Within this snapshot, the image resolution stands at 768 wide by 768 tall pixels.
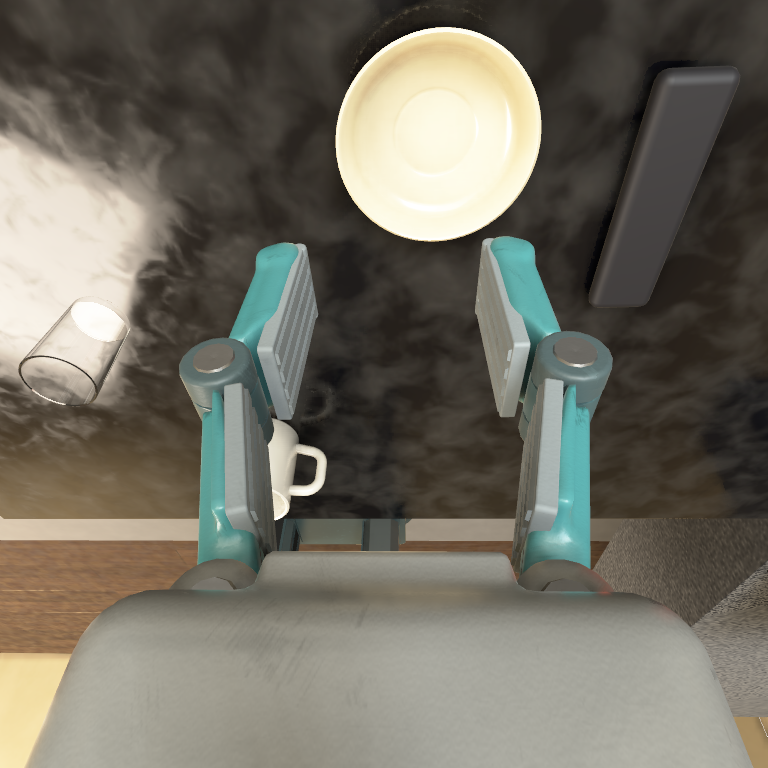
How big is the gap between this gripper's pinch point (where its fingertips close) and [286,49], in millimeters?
266

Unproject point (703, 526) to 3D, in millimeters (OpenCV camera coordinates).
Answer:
(590, 263, 916)

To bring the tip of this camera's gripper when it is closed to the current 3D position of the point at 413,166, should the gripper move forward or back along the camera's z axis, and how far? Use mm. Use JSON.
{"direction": "forward", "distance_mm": 219}

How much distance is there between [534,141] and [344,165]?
0.122m

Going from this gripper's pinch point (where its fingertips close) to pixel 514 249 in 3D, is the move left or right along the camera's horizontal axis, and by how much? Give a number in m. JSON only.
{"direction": "right", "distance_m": 0.030}

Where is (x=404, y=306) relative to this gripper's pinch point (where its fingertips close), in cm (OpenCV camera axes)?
(1.6, -4.9, 31.7)

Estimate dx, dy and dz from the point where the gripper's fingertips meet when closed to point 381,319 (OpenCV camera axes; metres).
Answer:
(-0.005, -0.039, 0.328)

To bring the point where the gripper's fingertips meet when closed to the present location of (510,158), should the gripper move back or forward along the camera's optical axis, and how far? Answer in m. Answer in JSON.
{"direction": "forward", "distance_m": 0.203}

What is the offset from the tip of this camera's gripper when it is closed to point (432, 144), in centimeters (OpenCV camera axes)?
(3.1, -14.4, 20.8)

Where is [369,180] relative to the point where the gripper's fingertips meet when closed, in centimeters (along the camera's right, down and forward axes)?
(-1.3, -12.3, 21.7)

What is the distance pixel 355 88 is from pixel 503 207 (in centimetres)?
12.4

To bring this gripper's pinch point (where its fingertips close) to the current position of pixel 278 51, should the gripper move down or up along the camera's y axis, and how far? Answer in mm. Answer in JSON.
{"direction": "up", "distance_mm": 187}

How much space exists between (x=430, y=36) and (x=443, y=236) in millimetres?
123

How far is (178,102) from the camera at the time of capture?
0.334 meters

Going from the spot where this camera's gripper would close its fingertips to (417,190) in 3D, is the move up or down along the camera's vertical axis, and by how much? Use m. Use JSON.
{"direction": "up", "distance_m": 0.120}

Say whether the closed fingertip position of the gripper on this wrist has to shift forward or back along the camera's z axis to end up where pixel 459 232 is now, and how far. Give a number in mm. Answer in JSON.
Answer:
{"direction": "forward", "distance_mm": 225}

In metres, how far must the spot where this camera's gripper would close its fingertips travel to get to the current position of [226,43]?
0.278

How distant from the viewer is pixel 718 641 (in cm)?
101.7

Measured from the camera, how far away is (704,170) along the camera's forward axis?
14.11 inches

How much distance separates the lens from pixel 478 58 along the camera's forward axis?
298 mm
